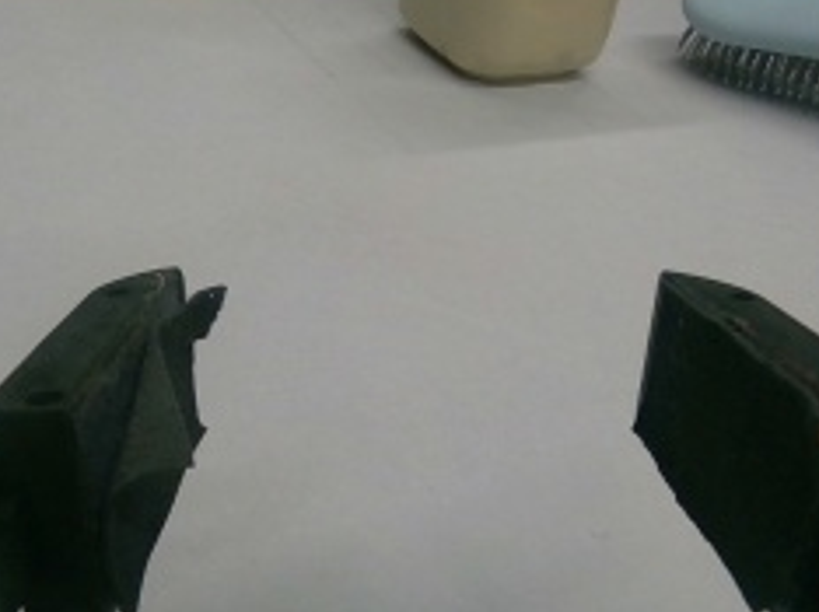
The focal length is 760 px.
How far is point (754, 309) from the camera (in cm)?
9.6
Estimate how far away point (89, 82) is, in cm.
28.9
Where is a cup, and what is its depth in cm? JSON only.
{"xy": [516, 8], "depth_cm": 31.0}
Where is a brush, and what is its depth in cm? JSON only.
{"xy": [813, 15], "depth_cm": 35.4}
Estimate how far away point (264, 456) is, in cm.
16.9
